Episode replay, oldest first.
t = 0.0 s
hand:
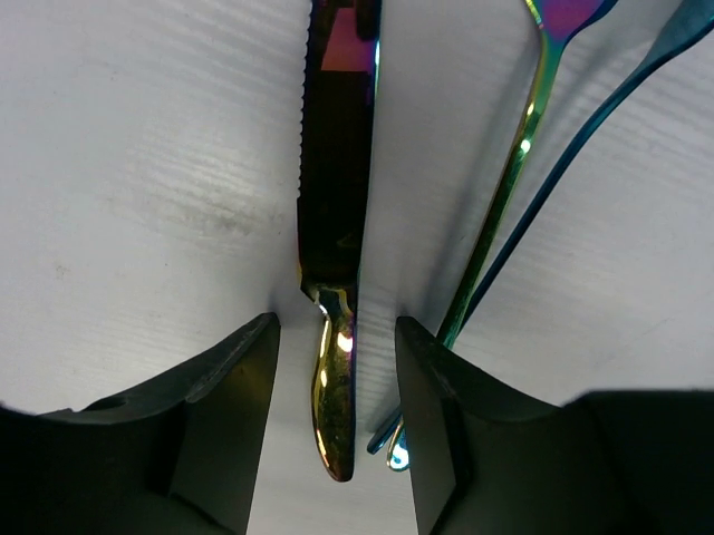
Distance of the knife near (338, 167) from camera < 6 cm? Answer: No
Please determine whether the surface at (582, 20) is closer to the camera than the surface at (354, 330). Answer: Yes
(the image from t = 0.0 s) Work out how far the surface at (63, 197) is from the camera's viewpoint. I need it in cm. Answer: The camera sees the surface at (63, 197) at a depth of 12.6 cm.
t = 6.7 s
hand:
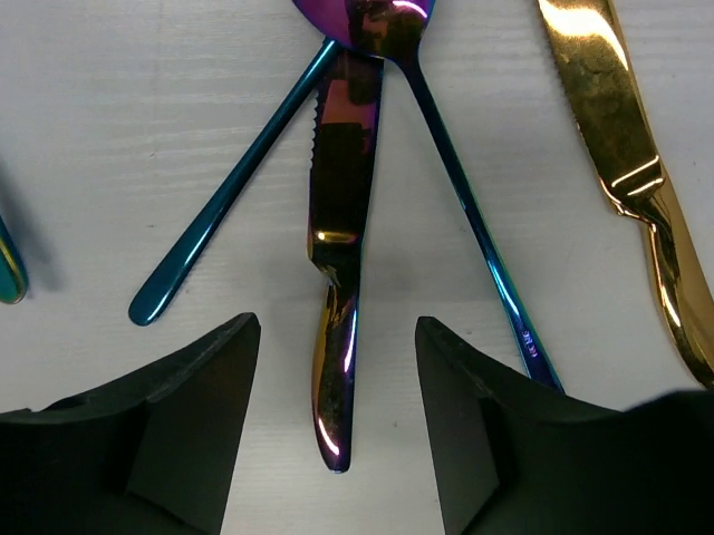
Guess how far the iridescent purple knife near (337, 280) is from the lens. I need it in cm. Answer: The camera sees the iridescent purple knife near (337, 280) at a depth of 15.3 cm.
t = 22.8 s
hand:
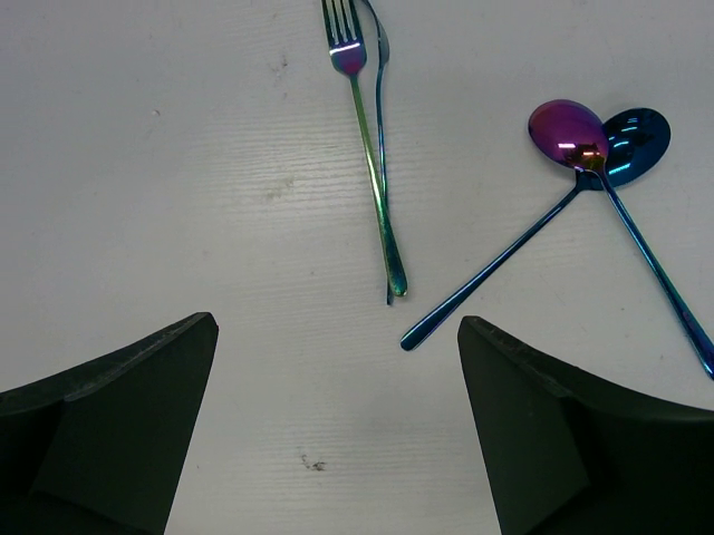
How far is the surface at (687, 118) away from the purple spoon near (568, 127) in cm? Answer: Measured in 3D, the distance from the surface at (687, 118) to the purple spoon near (568, 127) is 8.1 cm.
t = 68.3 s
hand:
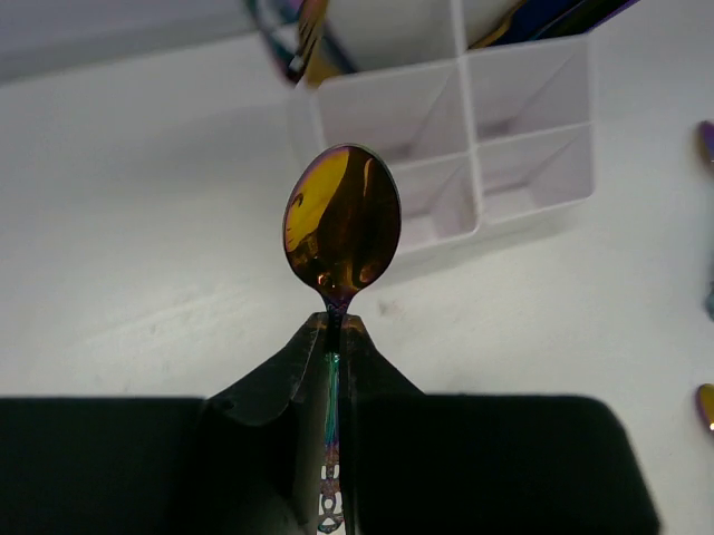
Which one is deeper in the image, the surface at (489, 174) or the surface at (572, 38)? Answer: Of the surface at (572, 38) and the surface at (489, 174), the more remote from the camera is the surface at (489, 174).
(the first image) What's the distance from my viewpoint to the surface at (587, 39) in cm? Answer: The surface at (587, 39) appears at a camera distance of 10.1 cm.
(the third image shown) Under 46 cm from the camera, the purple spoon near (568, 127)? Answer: Yes
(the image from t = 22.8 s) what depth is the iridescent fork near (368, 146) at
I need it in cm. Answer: From where the picture was taken, the iridescent fork near (368, 146) is about 28.9 cm away.
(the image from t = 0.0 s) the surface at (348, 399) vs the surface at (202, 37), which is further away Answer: Comparing the surface at (348, 399) with the surface at (202, 37), the object at greater depth is the surface at (348, 399).
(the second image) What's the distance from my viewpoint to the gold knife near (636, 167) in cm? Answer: The depth of the gold knife near (636, 167) is 13.8 cm.
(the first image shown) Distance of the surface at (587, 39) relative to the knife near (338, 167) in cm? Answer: The distance of the knife near (338, 167) from the surface at (587, 39) is about 6.6 cm.
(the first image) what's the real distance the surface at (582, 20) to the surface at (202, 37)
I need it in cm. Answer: The direct distance between the surface at (582, 20) and the surface at (202, 37) works out to 8.7 cm.
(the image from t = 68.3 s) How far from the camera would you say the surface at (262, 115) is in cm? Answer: Along the camera's viewing axis, the surface at (262, 115) is 35.2 cm out.
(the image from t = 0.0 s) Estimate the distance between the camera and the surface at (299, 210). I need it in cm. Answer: Looking through the camera, the surface at (299, 210) is about 12.4 cm away.
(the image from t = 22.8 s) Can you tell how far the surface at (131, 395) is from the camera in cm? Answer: From the lens, the surface at (131, 395) is about 9.5 cm away.
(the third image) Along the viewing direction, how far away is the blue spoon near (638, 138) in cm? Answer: The estimated depth of the blue spoon near (638, 138) from the camera is 25.3 cm.
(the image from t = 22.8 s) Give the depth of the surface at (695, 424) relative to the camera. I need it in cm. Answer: Measured from the camera, the surface at (695, 424) is 4.8 cm away.
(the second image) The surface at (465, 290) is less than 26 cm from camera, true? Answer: Yes
